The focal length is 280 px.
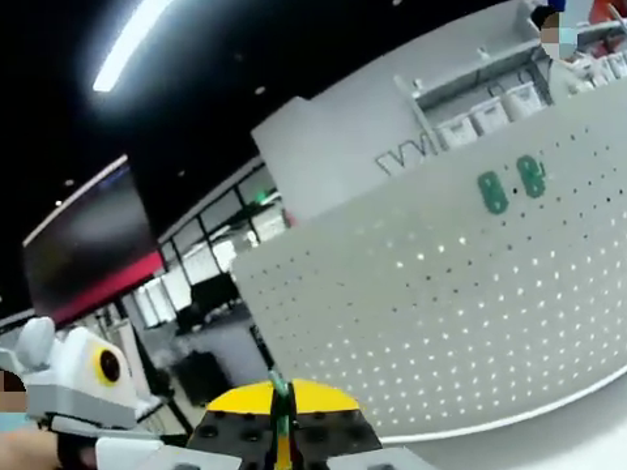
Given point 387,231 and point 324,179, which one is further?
point 324,179

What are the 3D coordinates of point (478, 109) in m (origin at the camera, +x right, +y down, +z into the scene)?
(1.279, -0.967, 1.681)

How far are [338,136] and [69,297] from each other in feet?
9.309

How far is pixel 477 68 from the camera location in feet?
5.384

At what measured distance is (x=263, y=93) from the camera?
2.712 m

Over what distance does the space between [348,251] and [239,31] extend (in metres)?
2.331

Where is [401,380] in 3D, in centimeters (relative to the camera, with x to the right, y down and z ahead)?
(12.4, 19.2, 32.3)

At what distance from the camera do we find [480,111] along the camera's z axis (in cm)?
168.0

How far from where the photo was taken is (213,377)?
2.177m

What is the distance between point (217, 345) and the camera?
89.98 inches

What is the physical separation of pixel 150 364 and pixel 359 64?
3.180m

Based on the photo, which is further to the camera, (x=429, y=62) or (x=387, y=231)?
(x=429, y=62)

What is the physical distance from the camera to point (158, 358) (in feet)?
13.367

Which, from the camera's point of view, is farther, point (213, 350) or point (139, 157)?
point (139, 157)

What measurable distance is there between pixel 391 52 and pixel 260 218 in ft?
9.644

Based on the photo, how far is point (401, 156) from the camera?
264.4 centimetres

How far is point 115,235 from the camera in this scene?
0.582 metres

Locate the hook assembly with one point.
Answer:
(281, 411)

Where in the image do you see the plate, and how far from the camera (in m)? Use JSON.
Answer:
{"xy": [487, 310], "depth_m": 0.262}
